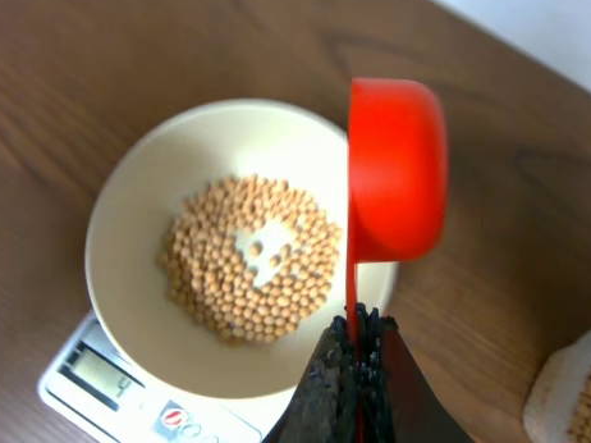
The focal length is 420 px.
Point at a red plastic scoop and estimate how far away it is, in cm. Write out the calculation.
Location: (398, 156)
Edge pixels: (349, 214), (443, 215)
Size in the image = √((443 − 349)² + (215 − 214)²) = 94 px
Real size ≈ 2.3 cm
Depth = focal length × real size / size in the image = 420 × 2.3 / 94 = 10.3 cm
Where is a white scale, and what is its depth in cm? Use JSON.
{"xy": [100, 391], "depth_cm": 27.6}
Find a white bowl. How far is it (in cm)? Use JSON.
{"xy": [242, 137], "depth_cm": 26.2}
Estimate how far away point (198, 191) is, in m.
0.286
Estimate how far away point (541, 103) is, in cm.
39.7
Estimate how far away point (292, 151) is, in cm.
27.0
